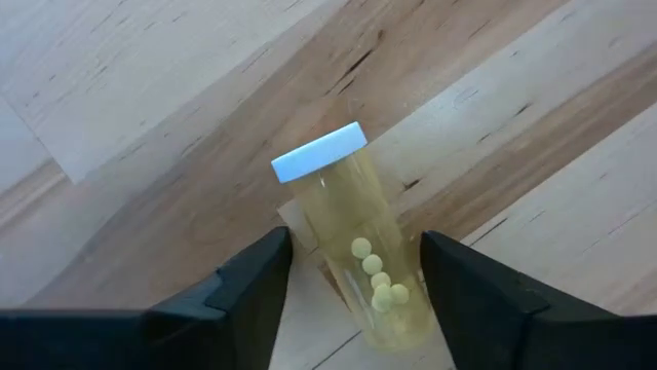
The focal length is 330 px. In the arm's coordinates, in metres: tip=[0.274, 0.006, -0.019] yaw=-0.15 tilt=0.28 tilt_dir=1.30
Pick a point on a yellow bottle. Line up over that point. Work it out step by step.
Yellow bottle: pixel (358, 261)
Where the gripper would land: (361, 245)
Offset right in the picture ≈ -0.003 m
Offset up in the picture ≈ 0.000 m
Picture right, in the arm's axes = (cos(yaw), sin(yaw)) = (cos(-0.15), sin(-0.15)) = (0.989, -0.149)
Picture up, in the arm's axes = (-sin(yaw), cos(yaw)) = (0.149, 0.989)
Move = offset right * picture right + offset up * picture up = -0.003 * (0.989, -0.149) + 0.000 * (0.149, 0.989) = (-0.003, 0.000) m
Goal = tip + move = (0.274, 0.006) + (-0.003, 0.000) = (0.271, 0.006) m
Length of the move = sqrt((-0.003)^2 + 0.000^2) = 0.003 m
Already lined up (within 0.02 m)? 0.003 < 0.02, so yes
